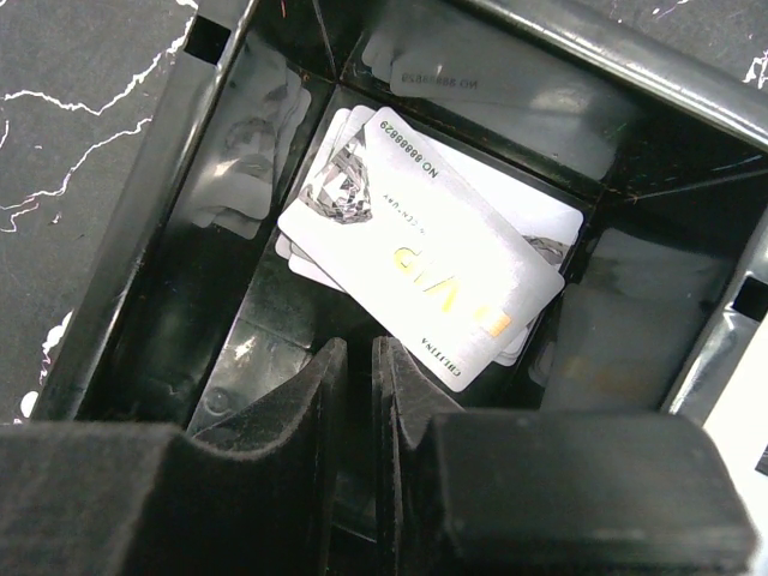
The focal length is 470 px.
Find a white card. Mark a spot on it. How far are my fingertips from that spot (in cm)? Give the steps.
Where the fingertips would meet: at (359, 345), depth ≈ 14.9 cm
White card: at (423, 251), depth ≈ 15.8 cm
Ahead = object depth - fingertip depth = 15.8 - 14.9 = 0.9 cm
Right of the fingertips ≈ 2.1 cm
Down from the fingertips ≈ -3.1 cm
Distance = sqrt(ahead^2 + right^2 + down^2) = sqrt(0.9^2 + 2.1^2 + (-3.1)^2) = 3.9 cm
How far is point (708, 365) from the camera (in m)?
0.090
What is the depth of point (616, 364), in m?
0.113
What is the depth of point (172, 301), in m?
0.105
